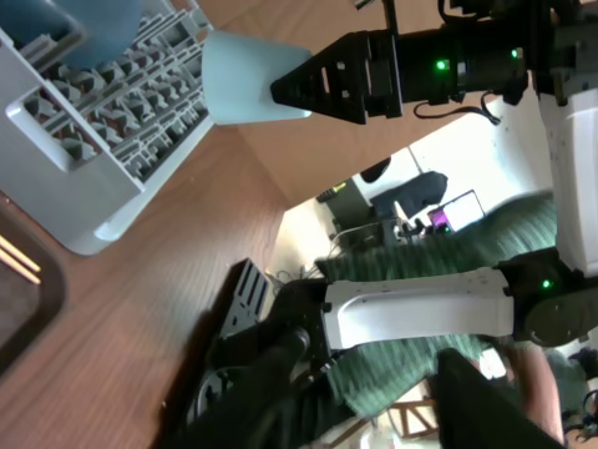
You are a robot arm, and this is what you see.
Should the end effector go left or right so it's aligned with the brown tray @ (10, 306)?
Left.
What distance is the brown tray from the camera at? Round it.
31 centimeters.
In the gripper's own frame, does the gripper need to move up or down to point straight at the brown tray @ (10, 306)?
Down.
